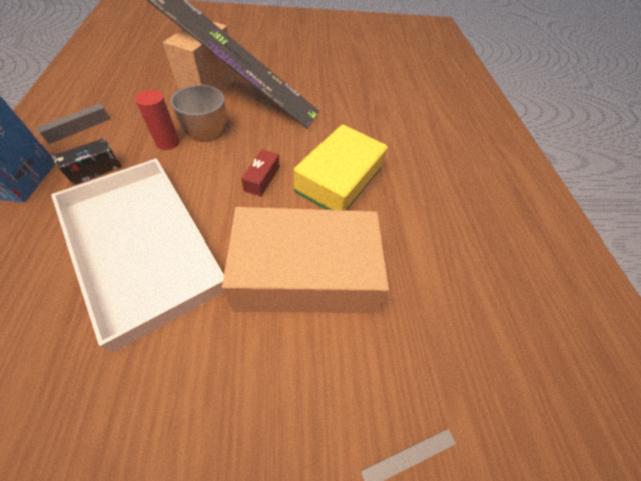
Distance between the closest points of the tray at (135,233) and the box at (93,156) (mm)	27
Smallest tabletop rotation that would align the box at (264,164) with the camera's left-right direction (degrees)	71
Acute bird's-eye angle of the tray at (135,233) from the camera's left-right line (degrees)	55
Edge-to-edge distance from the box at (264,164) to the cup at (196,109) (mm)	67
